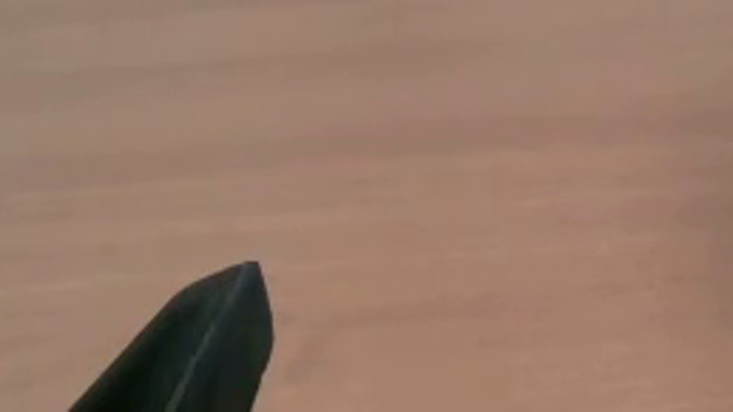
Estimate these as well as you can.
Judging from the image, how far is the surface at 80,44 from the surface at 512,288?
[1] 14.1in
[2] 7.9in
Answer: 1
Next: the surface at 80,44 or the surface at 109,311, which is closer to the camera?
[1] the surface at 109,311
[2] the surface at 80,44
Answer: 1
Which is farther away in this picture, the surface at 461,387 or the surface at 240,44?
[1] the surface at 240,44
[2] the surface at 461,387
Answer: 1
Length of the straight line joining the surface at 109,311 and the surface at 461,387?
[1] 3.5in
[2] 2.0in
[3] 6.3in
[4] 1.1in
Answer: 3
How far into the scene is the surface at 566,9, counting from the camera?
[1] 23.7in
[2] 11.5in
[3] 48.9in
[4] 101.2in
Answer: 1
Is the surface at 180,237 at less than 30in from the camera?
[1] No
[2] Yes
Answer: 2
